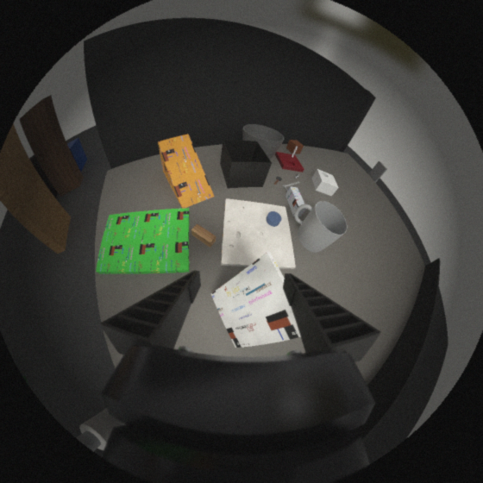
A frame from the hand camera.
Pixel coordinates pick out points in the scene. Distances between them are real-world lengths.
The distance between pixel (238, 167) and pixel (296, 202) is 0.184 meters.
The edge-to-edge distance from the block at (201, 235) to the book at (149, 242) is 0.007 meters.
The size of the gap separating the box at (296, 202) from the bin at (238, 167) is 0.076 meters.
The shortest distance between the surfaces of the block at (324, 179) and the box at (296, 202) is 0.128 meters.
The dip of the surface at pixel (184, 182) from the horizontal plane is 31°.
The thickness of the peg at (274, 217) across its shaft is 0.037 meters.
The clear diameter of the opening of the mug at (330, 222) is 0.095 meters.
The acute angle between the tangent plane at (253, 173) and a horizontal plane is 90°.
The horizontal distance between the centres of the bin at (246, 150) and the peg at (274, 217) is 0.203 meters.
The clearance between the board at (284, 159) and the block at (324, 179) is 0.043 meters.
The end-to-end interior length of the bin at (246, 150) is 0.125 meters.
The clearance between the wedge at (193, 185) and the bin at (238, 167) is 0.049 meters.
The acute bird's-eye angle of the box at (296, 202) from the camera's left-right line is 83°.
